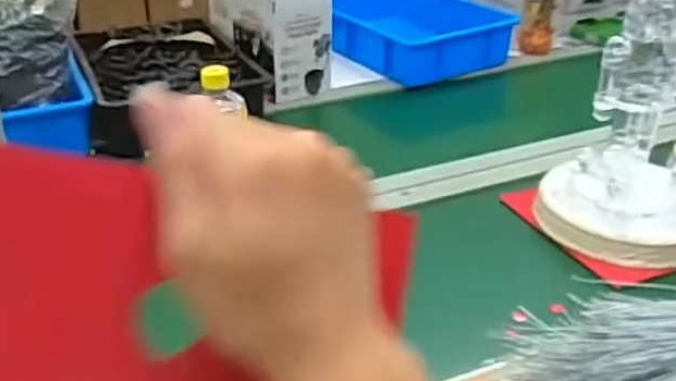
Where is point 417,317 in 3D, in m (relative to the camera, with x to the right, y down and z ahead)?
(0.114, 0.183, 1.079)

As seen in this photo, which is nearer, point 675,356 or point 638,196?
point 675,356

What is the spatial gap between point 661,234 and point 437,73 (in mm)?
600

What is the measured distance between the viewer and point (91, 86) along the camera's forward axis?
116.9 cm

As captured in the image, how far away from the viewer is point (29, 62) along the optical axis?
1083 mm

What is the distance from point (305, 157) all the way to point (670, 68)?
2.453 ft

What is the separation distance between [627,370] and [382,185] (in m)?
0.455

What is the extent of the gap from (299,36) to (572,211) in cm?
57.6

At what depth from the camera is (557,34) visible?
5.366 ft

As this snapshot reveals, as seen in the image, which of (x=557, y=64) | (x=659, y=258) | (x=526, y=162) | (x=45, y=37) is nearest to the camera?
(x=659, y=258)

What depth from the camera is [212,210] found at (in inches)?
10.03

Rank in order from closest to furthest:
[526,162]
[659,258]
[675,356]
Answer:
[675,356] → [659,258] → [526,162]

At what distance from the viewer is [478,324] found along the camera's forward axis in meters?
1.053

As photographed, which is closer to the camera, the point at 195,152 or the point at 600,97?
the point at 195,152

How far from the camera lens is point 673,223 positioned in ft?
2.875

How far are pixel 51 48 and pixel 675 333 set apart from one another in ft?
3.037

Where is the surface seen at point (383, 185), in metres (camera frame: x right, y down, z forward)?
(0.061, -0.007, 1.018)

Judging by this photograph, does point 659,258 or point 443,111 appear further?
point 443,111

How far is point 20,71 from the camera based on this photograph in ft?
3.505

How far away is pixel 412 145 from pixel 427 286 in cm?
46.6

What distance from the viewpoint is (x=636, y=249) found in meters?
0.879

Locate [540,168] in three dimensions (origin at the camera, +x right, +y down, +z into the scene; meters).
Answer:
(0.262, -0.029, 0.983)

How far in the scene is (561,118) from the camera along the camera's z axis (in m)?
1.462
